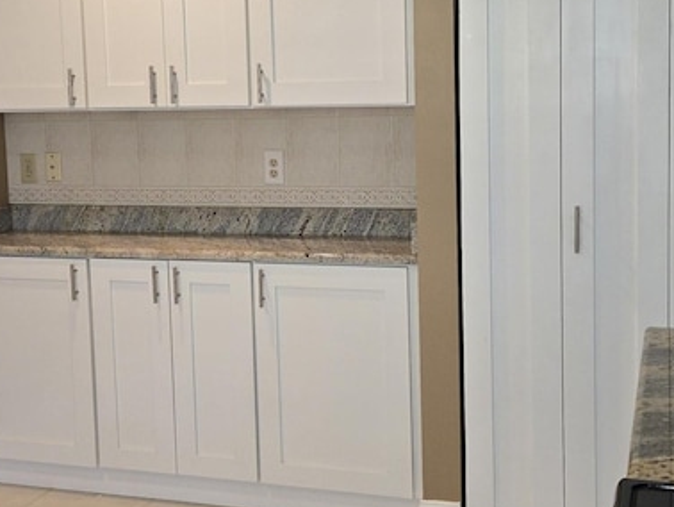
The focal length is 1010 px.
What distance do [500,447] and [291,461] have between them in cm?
69

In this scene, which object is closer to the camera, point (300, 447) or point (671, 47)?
point (671, 47)

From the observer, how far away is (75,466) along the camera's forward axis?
3.58m

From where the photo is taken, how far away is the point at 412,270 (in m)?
3.08

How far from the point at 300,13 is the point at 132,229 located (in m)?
1.14

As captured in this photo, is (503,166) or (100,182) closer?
(503,166)

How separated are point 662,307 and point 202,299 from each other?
56.4 inches

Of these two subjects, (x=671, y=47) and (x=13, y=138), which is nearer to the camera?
(x=671, y=47)

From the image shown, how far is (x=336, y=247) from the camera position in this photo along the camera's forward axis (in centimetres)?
327

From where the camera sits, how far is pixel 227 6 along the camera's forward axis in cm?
316

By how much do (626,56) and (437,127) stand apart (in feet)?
1.86

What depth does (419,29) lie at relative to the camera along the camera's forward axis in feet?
9.52

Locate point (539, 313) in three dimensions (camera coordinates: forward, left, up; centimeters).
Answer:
(292, -58, -17)

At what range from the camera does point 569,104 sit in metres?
2.79

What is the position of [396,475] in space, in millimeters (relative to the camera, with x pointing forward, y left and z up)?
(3197, -186, -689)

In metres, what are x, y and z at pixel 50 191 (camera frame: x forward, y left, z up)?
(3.87, 1.10, 0.24)

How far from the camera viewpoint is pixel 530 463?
301cm

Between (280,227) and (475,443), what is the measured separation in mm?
1037

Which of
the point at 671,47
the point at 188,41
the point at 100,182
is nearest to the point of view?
the point at 671,47

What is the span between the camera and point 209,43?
3200 millimetres

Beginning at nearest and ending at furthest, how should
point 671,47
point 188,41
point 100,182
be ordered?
1. point 671,47
2. point 188,41
3. point 100,182

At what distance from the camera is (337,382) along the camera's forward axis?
3.21 m

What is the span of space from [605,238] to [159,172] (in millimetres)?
1691
